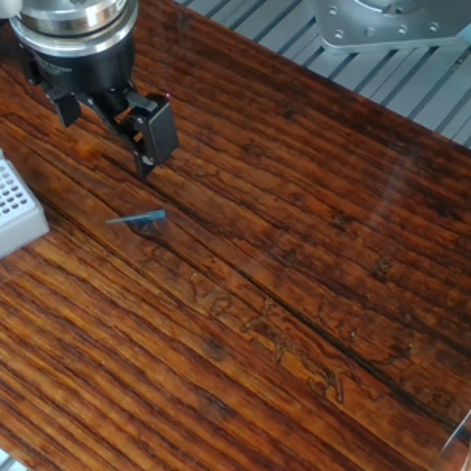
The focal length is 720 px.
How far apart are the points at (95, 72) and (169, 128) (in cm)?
7.8
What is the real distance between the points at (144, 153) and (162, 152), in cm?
1.8
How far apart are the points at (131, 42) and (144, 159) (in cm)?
10.7
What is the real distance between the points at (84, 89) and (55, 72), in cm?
2.4
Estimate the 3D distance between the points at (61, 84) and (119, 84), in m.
0.042
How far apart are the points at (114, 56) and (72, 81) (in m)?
0.035
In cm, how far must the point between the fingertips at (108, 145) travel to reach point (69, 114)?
4.5
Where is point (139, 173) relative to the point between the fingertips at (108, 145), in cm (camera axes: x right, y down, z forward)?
3.2, 2.7, -2.7
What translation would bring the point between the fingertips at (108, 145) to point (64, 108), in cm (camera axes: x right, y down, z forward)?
-3.7, -3.2, -0.9
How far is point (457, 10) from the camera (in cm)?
87.9
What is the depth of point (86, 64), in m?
0.504
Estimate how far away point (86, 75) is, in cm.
51.3
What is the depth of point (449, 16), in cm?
89.6
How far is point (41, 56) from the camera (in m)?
0.508
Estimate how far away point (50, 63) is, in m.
0.507
